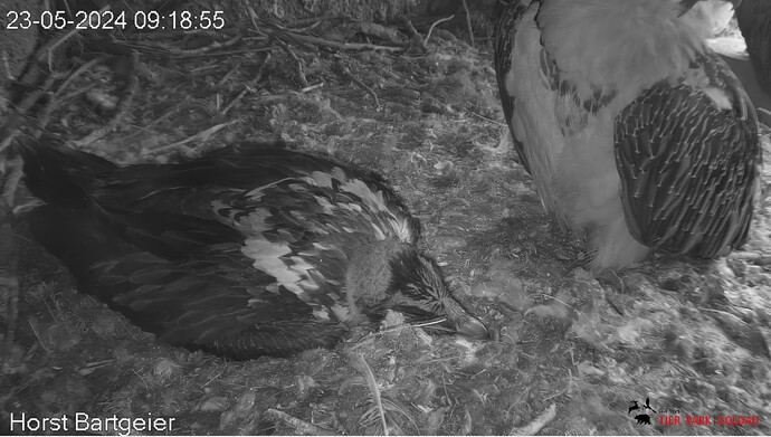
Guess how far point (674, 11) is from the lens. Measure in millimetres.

About 881 mm.

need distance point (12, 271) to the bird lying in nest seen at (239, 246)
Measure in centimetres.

About 37.9 cm.

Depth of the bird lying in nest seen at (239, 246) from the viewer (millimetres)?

About 837 mm.

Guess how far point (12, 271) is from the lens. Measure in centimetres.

About 88.5 cm.

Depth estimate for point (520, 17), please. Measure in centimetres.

About 102.0 cm.

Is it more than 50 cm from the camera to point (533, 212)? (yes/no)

Yes.

